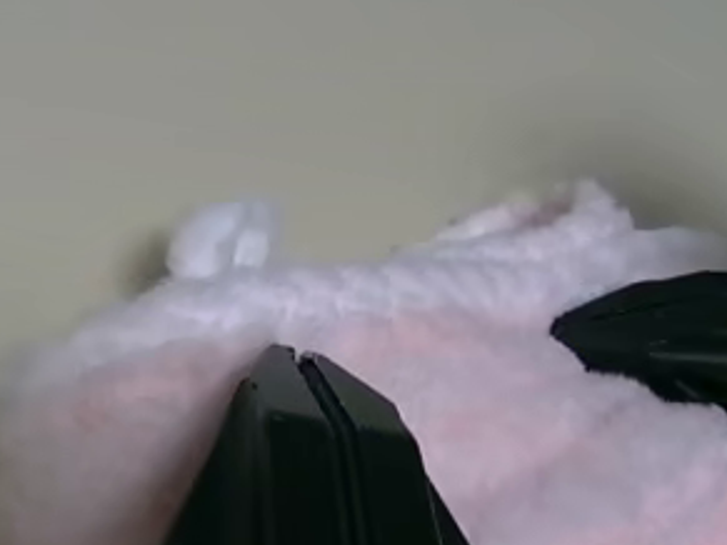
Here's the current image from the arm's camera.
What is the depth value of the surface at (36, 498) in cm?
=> approx. 11.7 centimeters
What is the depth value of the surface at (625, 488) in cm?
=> approx. 15.3 centimeters
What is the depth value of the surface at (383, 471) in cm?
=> approx. 9.5 centimeters
